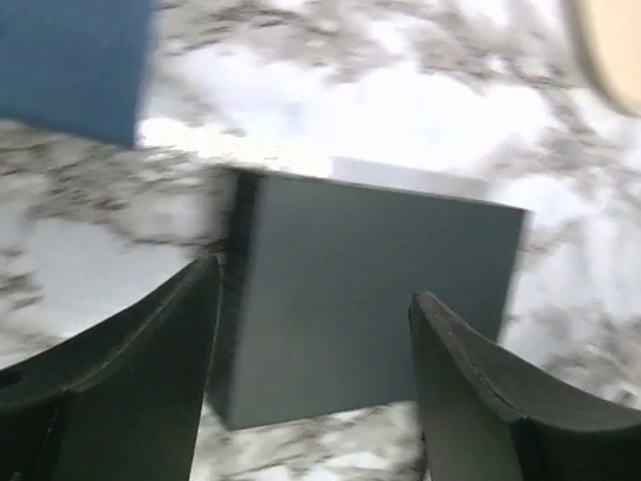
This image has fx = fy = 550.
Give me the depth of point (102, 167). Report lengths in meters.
0.190 m

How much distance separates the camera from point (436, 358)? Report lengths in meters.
0.105 m

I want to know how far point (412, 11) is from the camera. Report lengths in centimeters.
24.6 cm

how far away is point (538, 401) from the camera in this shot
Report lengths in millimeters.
73 mm

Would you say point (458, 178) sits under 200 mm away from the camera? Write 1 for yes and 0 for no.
0

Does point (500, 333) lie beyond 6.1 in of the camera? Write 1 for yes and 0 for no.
1

